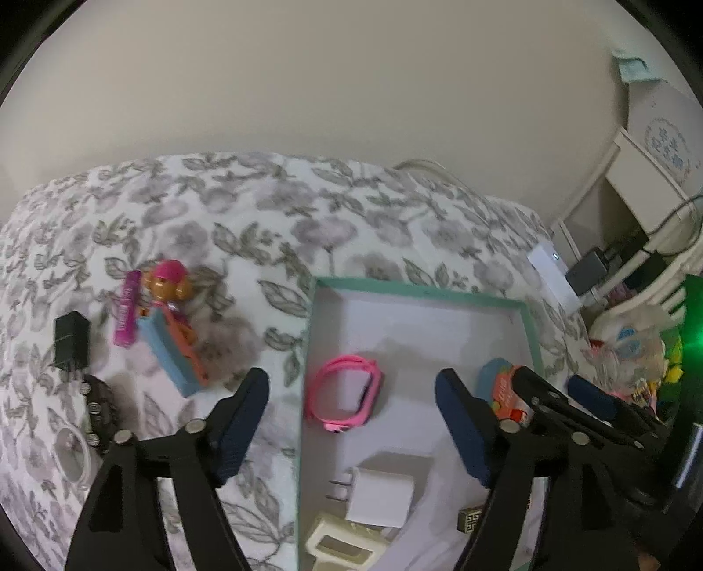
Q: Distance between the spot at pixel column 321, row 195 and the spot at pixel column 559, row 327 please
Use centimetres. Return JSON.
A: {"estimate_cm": 36.8}
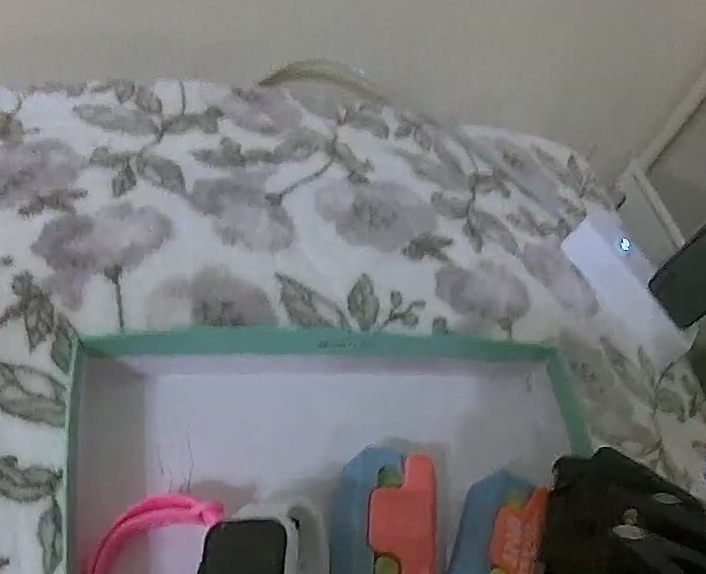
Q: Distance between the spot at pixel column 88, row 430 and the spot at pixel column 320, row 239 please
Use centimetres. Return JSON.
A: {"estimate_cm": 16.6}
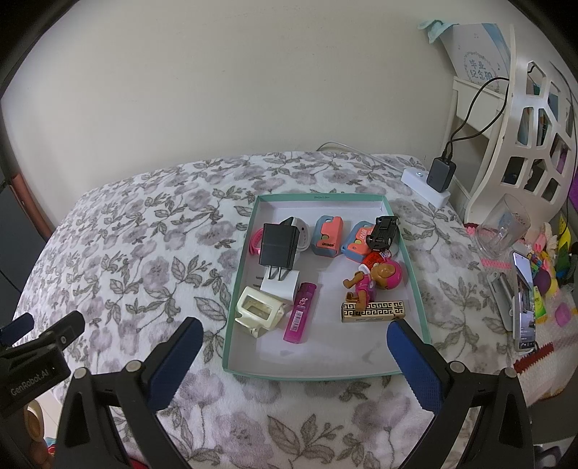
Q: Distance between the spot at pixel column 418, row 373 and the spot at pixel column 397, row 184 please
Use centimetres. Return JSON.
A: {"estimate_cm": 46.2}
